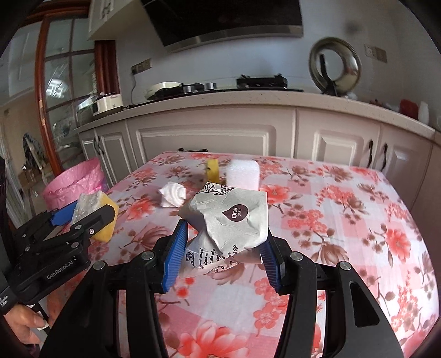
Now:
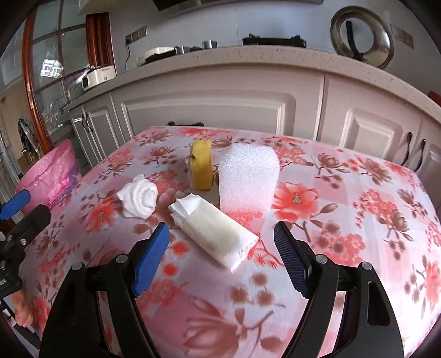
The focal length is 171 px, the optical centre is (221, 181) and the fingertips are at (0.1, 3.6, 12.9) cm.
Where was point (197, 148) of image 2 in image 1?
[210, 163]
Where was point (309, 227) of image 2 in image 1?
[282, 206]
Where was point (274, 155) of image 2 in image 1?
[260, 169]
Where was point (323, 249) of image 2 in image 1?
[292, 216]
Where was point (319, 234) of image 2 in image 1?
[289, 210]
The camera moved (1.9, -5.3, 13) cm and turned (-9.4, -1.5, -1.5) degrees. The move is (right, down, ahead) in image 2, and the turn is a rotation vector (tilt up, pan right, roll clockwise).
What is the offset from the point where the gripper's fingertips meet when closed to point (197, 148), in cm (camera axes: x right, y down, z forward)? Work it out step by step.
Match in image 1: (210, 163)
Lens distortion: small
With the camera's turn undone = (210, 163) rotated by (9.4, 1.5, 1.5) degrees = (215, 134)
Shift in x = 215 - 197 = 18 px
Pixels from centre = 215 - 221 = -6 px
Depth = (focal length · move right - pixels from centre · move ahead) / shift = (171 · 1.9 - (-6) · 13) / 18 = (324.9 - (-78)) / 18 = 402.9 / 18 = 22.4 cm
Right of the camera ≈ -3.2 cm
Down from the camera ≈ -4.6 cm
Offset = (right, down, depth) - fingertips = (-3.2, -4.6, 22.4) - (0.1, 3.6, 12.9) = (-3.3, -8.2, 9.5) cm
Between the fingers? no
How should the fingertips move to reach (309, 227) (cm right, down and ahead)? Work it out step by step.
Match in image 1: (282, 206)
Lens distortion: too large to triangulate
Depth ≈ 17.4 cm
Right of the camera ≈ 10.1 cm
Down from the camera ≈ 5.3 cm
Offset = (right, down, depth) - fingertips = (10.1, 5.3, 17.4) - (0.1, 3.6, 12.9) = (10.0, 1.7, 4.5) cm
Between the fingers? no
